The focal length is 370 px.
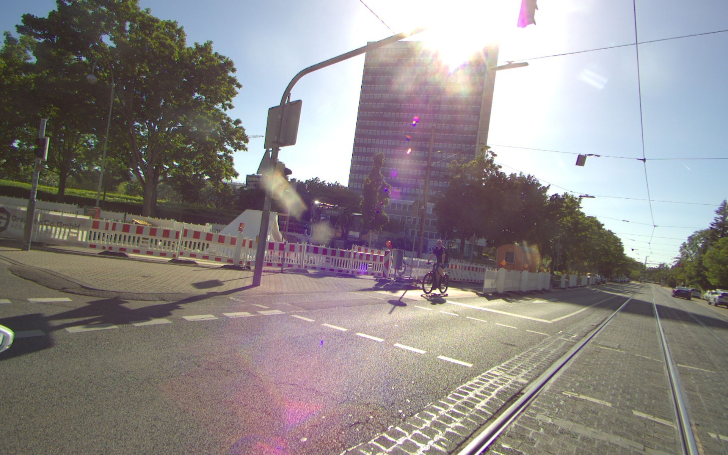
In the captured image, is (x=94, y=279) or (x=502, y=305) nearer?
(x=94, y=279)

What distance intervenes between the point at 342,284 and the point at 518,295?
9.86m

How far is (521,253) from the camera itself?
2917 centimetres

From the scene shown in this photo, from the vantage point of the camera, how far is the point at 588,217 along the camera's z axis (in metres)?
58.5

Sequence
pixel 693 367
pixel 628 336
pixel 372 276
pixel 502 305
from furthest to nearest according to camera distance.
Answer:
pixel 372 276 → pixel 502 305 → pixel 628 336 → pixel 693 367

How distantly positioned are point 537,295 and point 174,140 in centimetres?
2305

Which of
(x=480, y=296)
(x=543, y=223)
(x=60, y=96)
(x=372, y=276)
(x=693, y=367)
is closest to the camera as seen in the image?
(x=693, y=367)

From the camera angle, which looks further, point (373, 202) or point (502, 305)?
point (373, 202)

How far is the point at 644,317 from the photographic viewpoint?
1540cm

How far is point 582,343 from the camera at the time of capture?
7.99m

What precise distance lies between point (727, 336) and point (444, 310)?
11.6 meters

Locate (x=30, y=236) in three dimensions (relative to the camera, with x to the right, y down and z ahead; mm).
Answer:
(-9119, -24, 10179)

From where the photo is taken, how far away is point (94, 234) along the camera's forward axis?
55.9ft

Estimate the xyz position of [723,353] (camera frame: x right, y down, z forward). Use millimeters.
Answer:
(8790, 2749, 9183)

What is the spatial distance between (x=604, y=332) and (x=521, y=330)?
3.09 meters

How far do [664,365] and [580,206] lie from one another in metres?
59.9

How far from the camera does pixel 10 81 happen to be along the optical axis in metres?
21.7

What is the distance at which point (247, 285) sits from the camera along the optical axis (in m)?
9.20

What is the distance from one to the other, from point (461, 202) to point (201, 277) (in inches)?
975

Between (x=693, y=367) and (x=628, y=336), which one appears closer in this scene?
(x=693, y=367)

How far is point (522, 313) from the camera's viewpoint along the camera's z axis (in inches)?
448

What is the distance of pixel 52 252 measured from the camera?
10400mm

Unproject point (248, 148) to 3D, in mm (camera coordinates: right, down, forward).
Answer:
(-7771, -5712, 24760)
